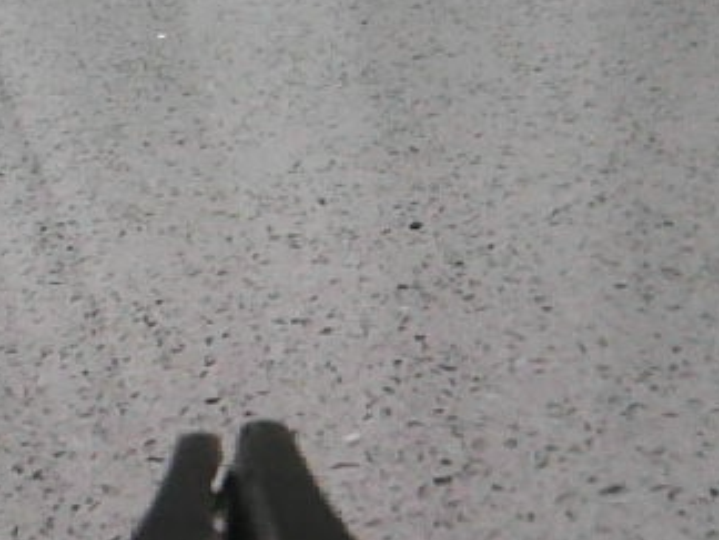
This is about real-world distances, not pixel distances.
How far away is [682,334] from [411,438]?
6.0 cm

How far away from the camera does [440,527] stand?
0.192 metres

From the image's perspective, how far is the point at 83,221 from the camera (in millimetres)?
281

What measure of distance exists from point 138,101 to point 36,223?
0.231 ft

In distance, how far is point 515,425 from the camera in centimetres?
21.0

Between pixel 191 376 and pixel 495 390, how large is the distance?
0.202 feet

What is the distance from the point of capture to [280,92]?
1.094ft

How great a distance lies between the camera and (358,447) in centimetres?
20.8

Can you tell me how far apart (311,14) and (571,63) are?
0.319ft

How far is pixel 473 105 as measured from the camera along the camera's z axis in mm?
314

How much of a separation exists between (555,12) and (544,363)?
0.572ft

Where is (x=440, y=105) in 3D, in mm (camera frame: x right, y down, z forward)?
(23, -47, 316)

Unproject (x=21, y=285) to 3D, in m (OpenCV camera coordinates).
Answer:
(-0.082, 0.004, 0.259)

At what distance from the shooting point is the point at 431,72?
335 mm

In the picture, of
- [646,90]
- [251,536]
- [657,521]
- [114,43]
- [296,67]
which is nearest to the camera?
[251,536]

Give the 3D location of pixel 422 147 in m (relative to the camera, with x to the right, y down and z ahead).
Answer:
(0.017, -0.033, 0.298)

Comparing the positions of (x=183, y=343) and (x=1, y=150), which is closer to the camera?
(x=183, y=343)

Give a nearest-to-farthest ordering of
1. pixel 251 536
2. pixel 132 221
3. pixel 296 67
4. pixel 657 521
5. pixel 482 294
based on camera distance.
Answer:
pixel 251 536, pixel 657 521, pixel 482 294, pixel 132 221, pixel 296 67

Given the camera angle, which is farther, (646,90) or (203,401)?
(646,90)

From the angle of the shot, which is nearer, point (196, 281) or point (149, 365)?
point (149, 365)

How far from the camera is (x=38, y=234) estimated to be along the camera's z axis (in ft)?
0.910

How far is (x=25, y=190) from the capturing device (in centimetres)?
29.7

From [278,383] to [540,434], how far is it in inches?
2.05
